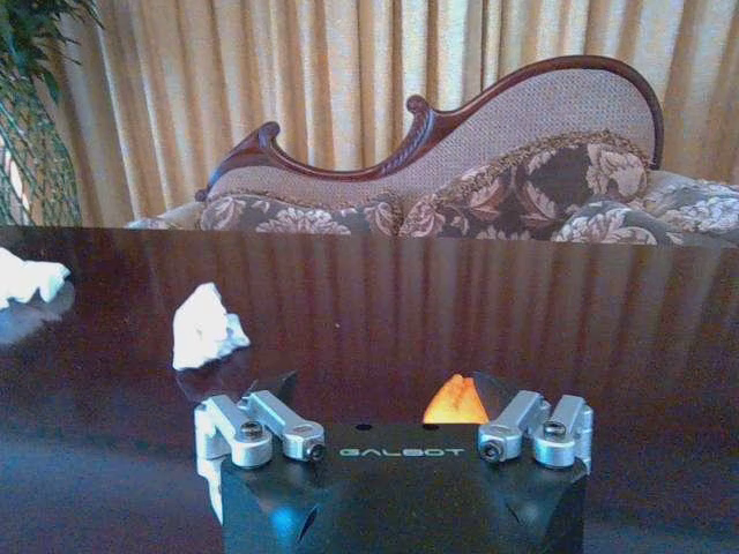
Which is farther away in this picture, the white scrap at (206, 329) or the spot at pixel (388, 38)? Answer in JSON.
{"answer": "spot at pixel (388, 38)"}
Tell me the distance between the camera and the spot at pixel (79, 83). (in m) Answer in JSON.
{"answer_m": 2.33}
I need to know if the spot at pixel (213, 164) is closer than 1 m to the camera. Answer in JSON.
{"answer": false}
Work out how far the spot at pixel (682, 42) is from the camera's viewpoint. (in m) Answer in JSON.
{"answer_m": 1.81}
